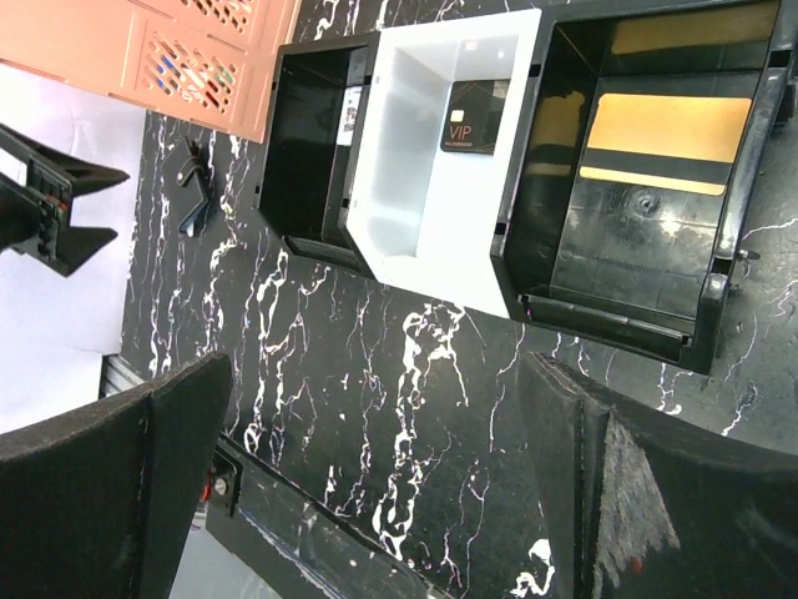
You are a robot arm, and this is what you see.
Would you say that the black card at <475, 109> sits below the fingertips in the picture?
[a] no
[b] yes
a
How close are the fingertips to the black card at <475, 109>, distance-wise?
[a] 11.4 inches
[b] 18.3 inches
a
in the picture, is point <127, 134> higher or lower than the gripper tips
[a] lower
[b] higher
b
